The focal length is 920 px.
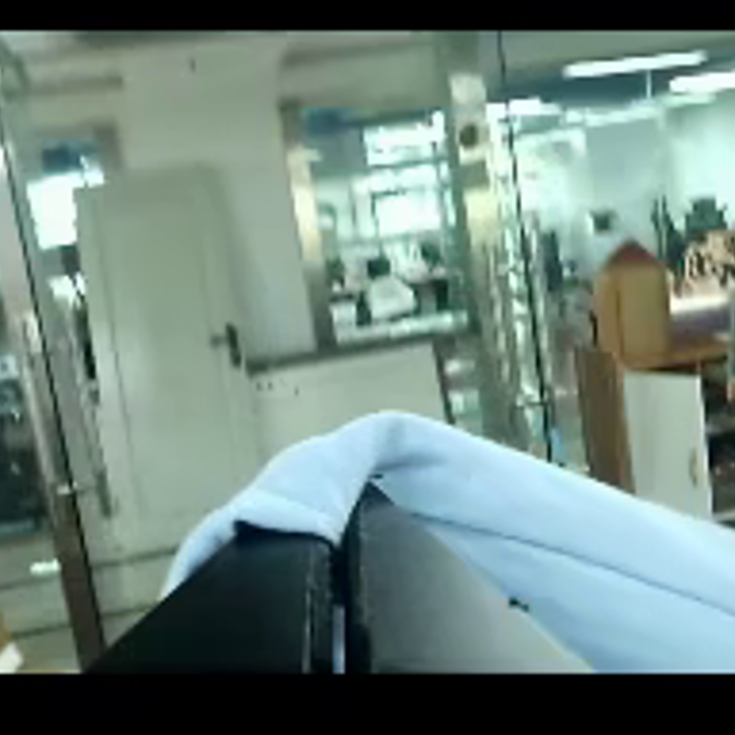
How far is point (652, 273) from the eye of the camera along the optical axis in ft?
8.436

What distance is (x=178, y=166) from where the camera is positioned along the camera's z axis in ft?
7.262

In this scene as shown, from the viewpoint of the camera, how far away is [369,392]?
2.326m

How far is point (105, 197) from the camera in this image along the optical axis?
7.135 feet

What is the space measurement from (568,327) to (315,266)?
0.721 metres

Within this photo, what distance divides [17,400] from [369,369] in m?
0.849

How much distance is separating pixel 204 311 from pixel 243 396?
0.228 m

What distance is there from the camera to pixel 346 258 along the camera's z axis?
2310mm

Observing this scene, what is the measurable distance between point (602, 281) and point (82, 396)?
1.404 meters

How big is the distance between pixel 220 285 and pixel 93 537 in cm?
67.3

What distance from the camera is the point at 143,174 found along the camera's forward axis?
2195 mm

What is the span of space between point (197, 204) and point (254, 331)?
336 millimetres

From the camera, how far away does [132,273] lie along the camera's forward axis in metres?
2.191

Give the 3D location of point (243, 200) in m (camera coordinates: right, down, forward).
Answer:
(-0.304, -0.408, 2.246)

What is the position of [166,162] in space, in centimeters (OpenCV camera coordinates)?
(-48.4, -49.4, 220.8)

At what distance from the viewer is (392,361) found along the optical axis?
2333 mm

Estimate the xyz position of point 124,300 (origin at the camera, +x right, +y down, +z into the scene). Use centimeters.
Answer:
(-58.1, -16.0, 218.9)

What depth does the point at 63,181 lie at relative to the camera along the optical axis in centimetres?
215.3
